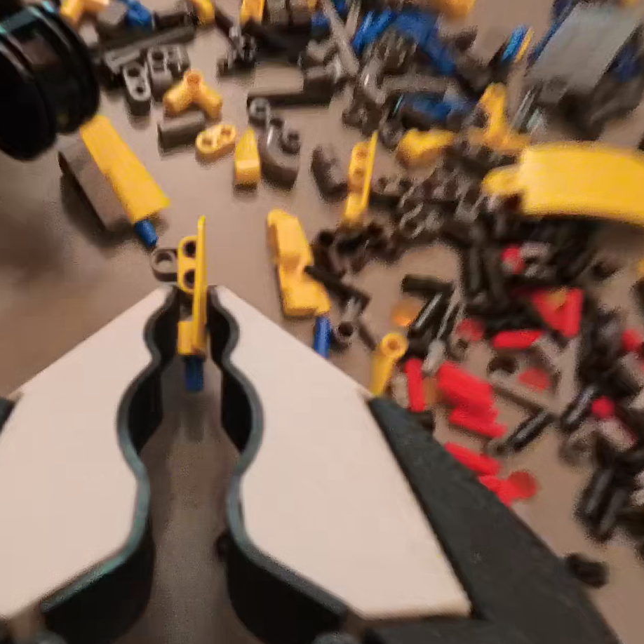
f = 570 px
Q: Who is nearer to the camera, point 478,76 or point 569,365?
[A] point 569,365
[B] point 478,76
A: [A] point 569,365
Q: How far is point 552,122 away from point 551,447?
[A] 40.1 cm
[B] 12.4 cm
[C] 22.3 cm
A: [B] 12.4 cm
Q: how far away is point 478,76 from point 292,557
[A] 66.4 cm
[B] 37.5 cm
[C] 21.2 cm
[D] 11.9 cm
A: [C] 21.2 cm
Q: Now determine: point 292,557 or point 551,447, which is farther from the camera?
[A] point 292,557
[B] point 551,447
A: [B] point 551,447
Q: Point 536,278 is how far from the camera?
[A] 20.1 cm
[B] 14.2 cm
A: [A] 20.1 cm
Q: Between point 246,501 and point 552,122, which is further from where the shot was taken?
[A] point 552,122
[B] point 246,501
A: [A] point 552,122
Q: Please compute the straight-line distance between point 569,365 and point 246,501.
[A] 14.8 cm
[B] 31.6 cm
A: [A] 14.8 cm
